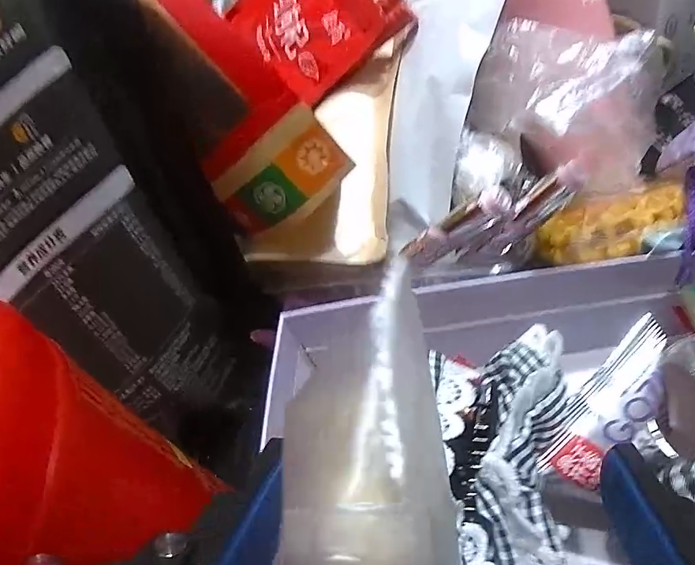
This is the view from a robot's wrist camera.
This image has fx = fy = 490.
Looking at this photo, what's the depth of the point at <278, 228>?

Approximately 0.19m

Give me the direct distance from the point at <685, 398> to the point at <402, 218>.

Approximately 0.14m

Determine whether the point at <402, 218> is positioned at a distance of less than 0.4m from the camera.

Yes

